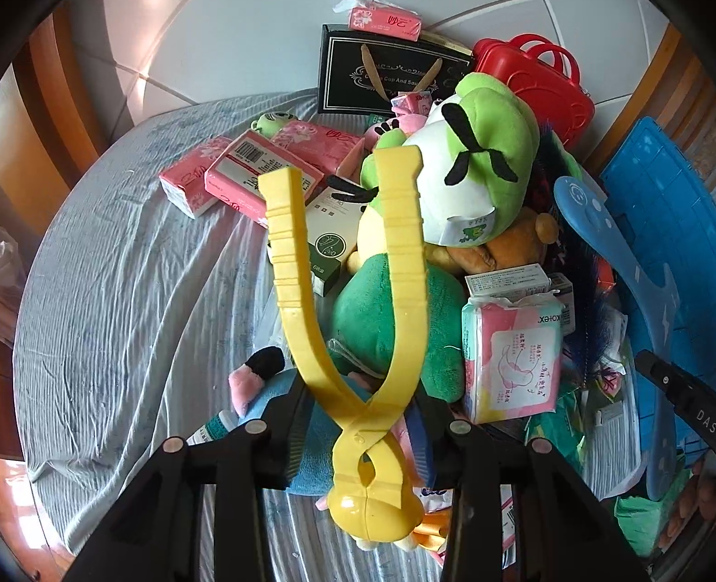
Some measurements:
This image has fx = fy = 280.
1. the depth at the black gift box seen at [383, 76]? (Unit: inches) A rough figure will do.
15
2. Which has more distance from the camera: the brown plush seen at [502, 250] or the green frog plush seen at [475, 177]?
brown plush
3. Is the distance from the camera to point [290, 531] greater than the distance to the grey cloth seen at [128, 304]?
nope
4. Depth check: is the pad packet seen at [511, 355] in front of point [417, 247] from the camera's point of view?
nope
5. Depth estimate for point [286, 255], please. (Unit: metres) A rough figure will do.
0.09
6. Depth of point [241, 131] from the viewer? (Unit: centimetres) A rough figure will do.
40
